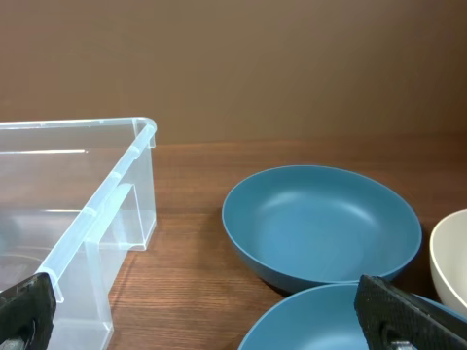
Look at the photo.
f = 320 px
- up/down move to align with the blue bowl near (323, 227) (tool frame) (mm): down 147
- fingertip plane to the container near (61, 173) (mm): 305
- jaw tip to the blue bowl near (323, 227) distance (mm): 319
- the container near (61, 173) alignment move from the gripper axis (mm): left 202 / down 101
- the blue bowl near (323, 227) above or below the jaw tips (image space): above
